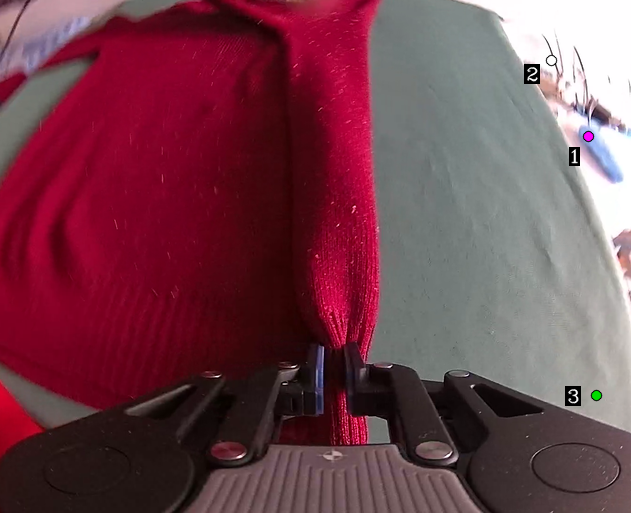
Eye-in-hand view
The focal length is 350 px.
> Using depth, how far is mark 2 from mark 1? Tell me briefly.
Roughly 19 cm.
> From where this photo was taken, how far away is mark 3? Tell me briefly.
I'd estimate 18 cm.
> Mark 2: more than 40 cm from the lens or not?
yes
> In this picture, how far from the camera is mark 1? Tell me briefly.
55 cm, roughly.
